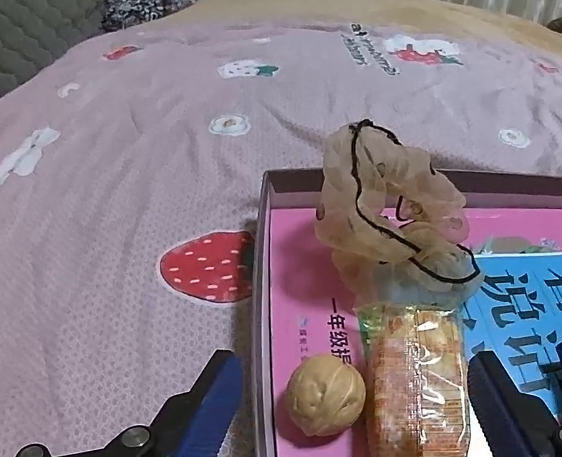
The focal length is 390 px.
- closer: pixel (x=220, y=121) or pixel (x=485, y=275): pixel (x=485, y=275)
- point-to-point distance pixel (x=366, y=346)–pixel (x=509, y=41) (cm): 92.7
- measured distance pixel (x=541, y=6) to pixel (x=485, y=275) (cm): 285.0
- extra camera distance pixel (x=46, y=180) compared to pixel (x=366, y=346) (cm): 10.6
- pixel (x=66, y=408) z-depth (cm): 15.8
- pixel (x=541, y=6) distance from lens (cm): 195.7
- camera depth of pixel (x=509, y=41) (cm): 76.8
